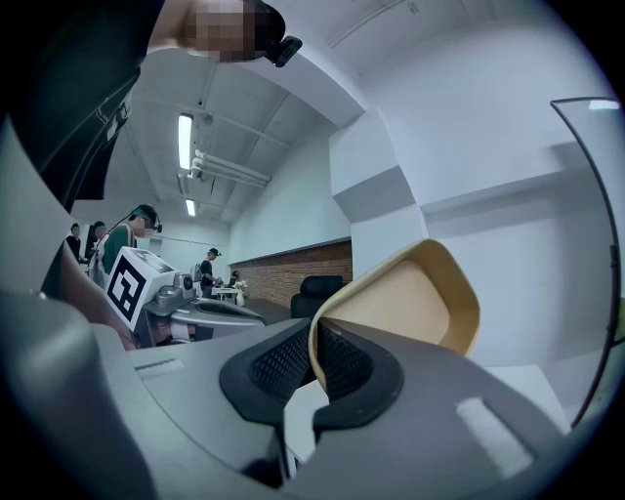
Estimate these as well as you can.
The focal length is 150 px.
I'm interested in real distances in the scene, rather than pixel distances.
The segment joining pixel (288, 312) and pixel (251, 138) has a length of 9.3 ft.
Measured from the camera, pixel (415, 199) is 2.0 ft away.
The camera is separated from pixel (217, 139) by 6.7 ft.
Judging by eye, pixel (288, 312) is 5.1 ft from the camera.
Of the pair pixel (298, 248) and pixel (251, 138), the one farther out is pixel (251, 138).
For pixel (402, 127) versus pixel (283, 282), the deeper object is pixel (283, 282).
